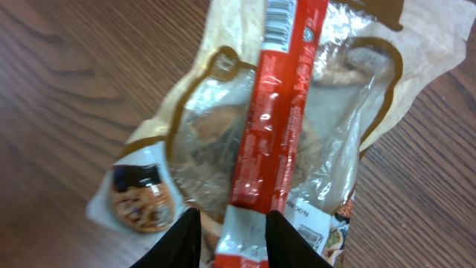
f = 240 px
Query: Which direction, left or right, in the camera's frame, would you tell someone to slide the packet at pixel (390, 45) so it sits level with the gripper side to side?
Result: Left.
Query: Would telling the robot to swing its gripper rightward in the camera frame send it away from it or toward it, with respect to the packet at pixel (390, 45)?
Result: Toward it.
